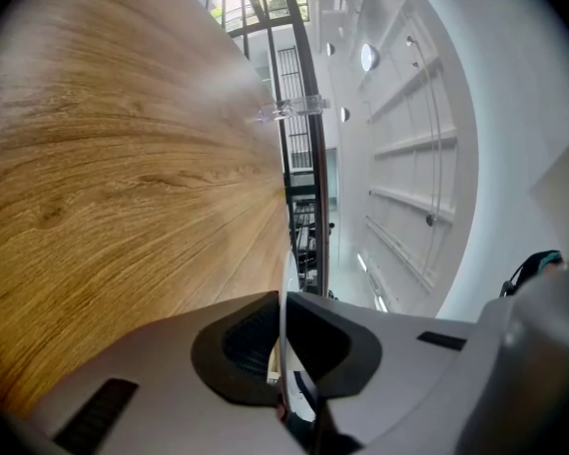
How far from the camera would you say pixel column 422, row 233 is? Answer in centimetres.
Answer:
276 cm
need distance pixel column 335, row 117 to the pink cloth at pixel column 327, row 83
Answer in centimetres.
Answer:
No pink cloth in view, so I can't say.
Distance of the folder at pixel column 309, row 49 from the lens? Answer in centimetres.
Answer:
No folder in view, so I can't say.
